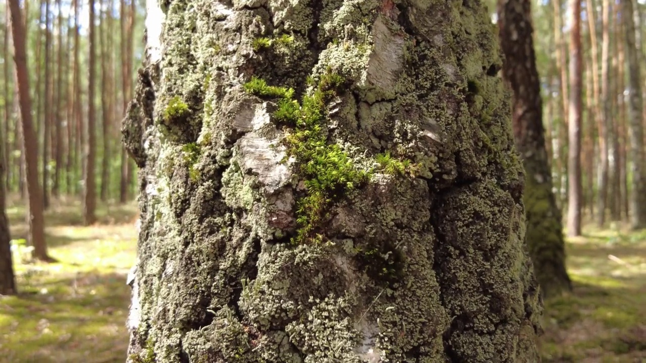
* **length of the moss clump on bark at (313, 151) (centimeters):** 13.0
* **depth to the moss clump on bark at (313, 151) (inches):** 17.0
